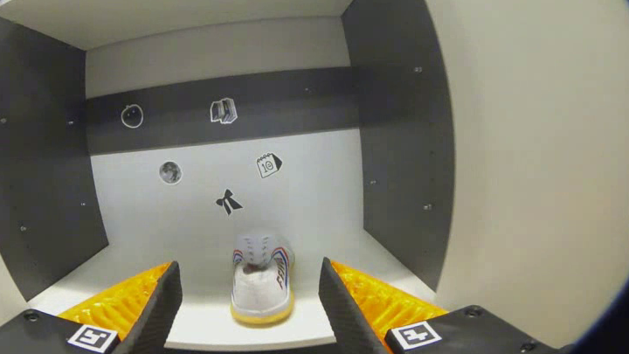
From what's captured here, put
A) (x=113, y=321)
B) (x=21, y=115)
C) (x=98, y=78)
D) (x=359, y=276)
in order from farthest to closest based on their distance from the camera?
(x=98, y=78)
(x=21, y=115)
(x=359, y=276)
(x=113, y=321)

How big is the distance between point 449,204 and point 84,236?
1.733 ft

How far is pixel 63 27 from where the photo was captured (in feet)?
0.746

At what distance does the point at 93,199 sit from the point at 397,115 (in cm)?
52.1

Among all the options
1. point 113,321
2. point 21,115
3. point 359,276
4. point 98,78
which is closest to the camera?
point 113,321

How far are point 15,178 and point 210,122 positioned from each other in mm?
325

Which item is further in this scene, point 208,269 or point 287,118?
point 287,118

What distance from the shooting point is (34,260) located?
0.204 m

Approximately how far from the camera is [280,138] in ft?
1.487

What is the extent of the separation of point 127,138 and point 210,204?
19.7cm

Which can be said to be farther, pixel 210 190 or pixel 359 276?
pixel 210 190

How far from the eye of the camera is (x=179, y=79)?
39.7 centimetres

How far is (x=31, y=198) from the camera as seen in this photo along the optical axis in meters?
0.219

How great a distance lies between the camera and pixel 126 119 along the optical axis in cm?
38.1

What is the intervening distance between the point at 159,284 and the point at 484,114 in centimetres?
24.8

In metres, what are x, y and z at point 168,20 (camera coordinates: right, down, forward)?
(-0.224, -0.289, 0.334)

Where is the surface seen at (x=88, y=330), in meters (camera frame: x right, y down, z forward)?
(-0.068, 0.062, 0.054)

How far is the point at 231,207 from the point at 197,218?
0.063m

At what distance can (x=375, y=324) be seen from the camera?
0.092 metres

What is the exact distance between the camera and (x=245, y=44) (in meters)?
0.414

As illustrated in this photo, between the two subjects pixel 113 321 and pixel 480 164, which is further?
pixel 480 164

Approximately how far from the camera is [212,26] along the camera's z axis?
395mm

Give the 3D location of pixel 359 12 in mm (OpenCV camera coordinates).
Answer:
(88, -286, 364)
